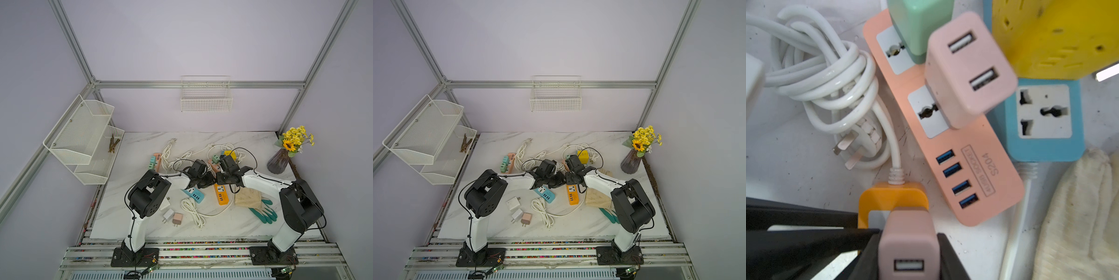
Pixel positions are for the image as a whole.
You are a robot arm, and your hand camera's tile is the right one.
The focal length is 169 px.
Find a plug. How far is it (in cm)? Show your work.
Location: (908, 263)
Edges: (877, 254), (939, 254)
Size in the image = 939 − 877 = 62 px
Real size ≈ 2.5 cm
Depth = focal length × real size / size in the image = 169 × 2.5 / 62 = 6.8 cm
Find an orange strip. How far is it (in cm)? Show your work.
Location: (892, 198)
Edges: (858, 209), (923, 190)
Size in the image = √((923 − 858)² + (209 − 190)²) = 68 px
Real size ≈ 4.7 cm
Depth = focal length × real size / size in the image = 169 × 4.7 / 68 = 11.7 cm
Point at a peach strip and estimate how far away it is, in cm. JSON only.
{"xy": [943, 156], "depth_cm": 12.0}
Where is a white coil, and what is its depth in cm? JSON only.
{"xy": [831, 73], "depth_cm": 11.4}
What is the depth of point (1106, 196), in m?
0.123
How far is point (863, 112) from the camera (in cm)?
11.8
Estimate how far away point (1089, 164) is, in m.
0.124
